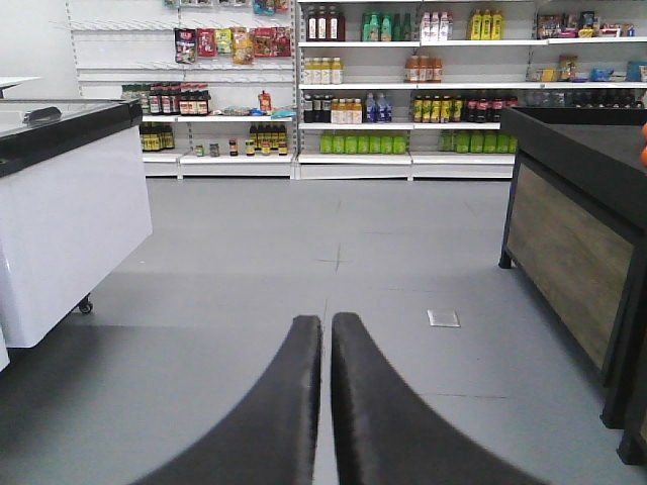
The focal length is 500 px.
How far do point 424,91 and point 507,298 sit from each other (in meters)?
2.297

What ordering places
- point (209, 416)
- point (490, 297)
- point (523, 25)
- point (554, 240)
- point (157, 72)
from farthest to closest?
1. point (157, 72)
2. point (523, 25)
3. point (490, 297)
4. point (554, 240)
5. point (209, 416)

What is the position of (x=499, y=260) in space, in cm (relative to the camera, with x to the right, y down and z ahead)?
(86.4, 16.4, 241.5)

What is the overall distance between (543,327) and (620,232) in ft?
2.251

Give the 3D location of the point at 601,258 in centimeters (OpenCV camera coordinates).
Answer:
(81.2, 9.3, 145.6)

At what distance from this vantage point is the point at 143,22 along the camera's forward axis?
3958mm

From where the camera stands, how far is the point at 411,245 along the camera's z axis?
8.756 ft

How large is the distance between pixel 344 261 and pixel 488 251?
0.762 meters

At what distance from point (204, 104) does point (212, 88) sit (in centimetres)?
30.2

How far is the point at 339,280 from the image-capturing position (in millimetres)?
2279

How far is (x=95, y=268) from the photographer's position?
1.539 meters

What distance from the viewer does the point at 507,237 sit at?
2305mm

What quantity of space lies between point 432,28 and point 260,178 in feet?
5.560

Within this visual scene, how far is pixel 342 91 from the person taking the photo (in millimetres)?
3971

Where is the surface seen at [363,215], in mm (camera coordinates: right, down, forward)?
(268, -66, 3124)

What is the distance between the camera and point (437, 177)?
3.907m

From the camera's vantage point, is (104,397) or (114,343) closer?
(104,397)

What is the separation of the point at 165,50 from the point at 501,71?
2.662 m

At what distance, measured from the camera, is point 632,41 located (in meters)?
3.600

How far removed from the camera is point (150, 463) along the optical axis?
1303 mm

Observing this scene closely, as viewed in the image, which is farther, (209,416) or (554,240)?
(554,240)

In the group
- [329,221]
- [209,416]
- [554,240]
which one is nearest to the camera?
[209,416]
